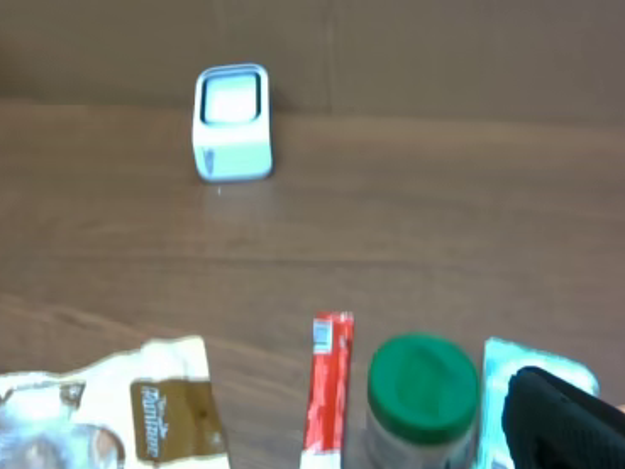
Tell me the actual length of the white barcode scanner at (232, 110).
5.6 inches
